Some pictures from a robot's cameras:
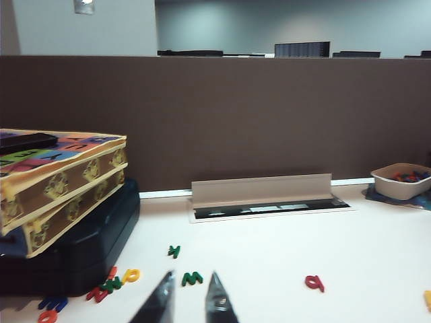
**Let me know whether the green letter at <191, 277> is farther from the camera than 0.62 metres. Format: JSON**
{"estimate": false}

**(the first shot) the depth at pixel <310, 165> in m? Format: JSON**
{"estimate_m": 0.815}

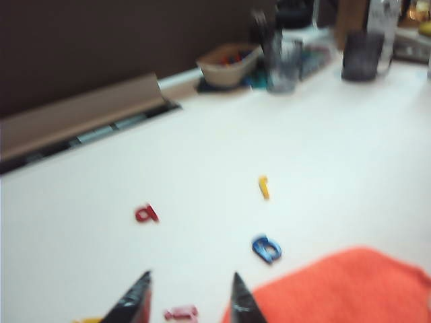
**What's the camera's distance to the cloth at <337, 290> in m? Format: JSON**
{"estimate_m": 0.256}

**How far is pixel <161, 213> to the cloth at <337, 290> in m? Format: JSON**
{"estimate_m": 0.214}

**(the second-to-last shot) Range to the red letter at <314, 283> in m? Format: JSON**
{"estimate_m": 0.462}

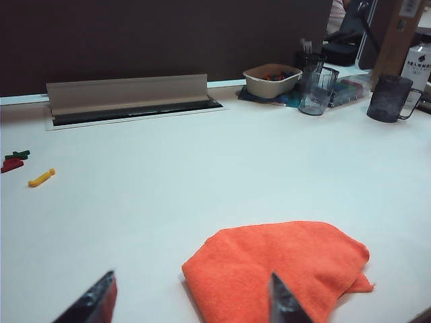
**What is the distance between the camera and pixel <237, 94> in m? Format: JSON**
{"estimate_m": 0.830}

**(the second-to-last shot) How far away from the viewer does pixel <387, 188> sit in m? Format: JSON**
{"estimate_m": 0.385}

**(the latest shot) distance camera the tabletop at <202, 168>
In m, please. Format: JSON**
{"estimate_m": 0.504}

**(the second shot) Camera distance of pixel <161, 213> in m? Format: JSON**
{"estimate_m": 0.379}

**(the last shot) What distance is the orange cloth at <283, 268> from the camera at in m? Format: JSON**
{"estimate_m": 0.314}

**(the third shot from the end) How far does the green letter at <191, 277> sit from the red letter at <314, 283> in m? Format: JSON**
{"estimate_m": 0.186}

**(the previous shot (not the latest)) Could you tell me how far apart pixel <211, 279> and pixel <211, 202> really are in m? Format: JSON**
{"estimate_m": 0.110}

